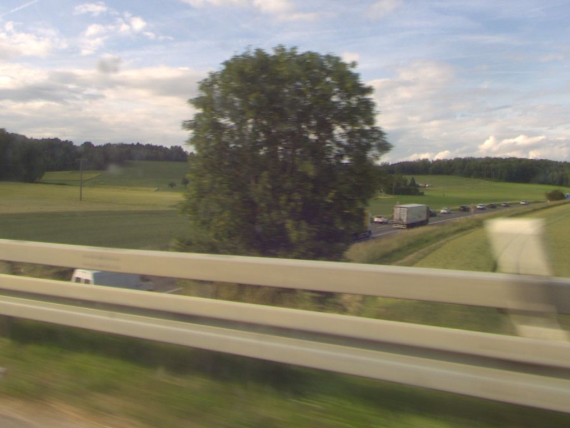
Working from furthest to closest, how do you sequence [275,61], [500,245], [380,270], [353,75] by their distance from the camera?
[500,245], [380,270], [353,75], [275,61]

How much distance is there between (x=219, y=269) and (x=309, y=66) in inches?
377

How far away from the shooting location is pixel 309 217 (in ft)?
79.1

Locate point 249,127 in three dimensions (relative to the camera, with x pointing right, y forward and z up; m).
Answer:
(-1.65, 24.60, 3.77)

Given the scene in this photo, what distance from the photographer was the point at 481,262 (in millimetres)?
50592

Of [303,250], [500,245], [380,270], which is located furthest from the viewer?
[500,245]

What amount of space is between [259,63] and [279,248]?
8.08m

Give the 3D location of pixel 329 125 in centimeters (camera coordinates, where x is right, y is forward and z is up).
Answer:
(203, 2502, 390)

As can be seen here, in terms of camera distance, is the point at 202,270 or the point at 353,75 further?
the point at 353,75

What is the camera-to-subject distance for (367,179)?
24.8m

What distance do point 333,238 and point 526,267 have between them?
93.5ft

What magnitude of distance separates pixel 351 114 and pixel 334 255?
5860 millimetres

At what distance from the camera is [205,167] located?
24369 mm

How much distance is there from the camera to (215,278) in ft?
78.9

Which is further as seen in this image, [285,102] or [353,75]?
[353,75]

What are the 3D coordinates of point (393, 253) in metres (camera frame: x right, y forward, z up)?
(11.60, 60.07, -3.98)

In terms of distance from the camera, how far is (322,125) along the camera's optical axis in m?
24.8

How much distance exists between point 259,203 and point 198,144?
13.5ft

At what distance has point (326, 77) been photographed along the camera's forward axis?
82.8ft

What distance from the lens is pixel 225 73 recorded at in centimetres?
2424

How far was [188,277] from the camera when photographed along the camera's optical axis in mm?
25935

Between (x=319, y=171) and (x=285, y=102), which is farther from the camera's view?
(x=319, y=171)

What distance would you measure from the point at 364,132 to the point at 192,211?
329 inches
